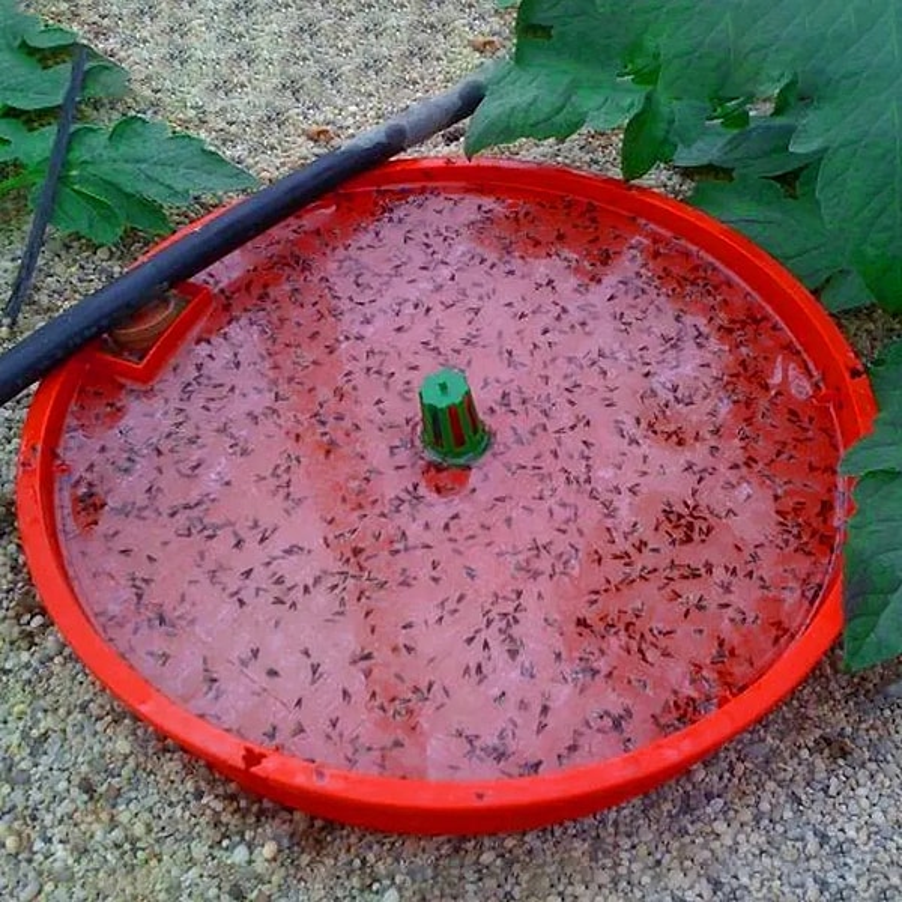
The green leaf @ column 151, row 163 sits 1207 mm from the camera.
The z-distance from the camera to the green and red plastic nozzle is 1003 mm.
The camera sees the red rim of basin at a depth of 900 mm.
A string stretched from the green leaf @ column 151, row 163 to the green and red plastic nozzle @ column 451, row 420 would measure 308 mm.
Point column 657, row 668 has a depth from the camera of 971 mm.
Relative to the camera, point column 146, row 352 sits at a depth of 1087 mm.
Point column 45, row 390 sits 1058 mm from the camera.
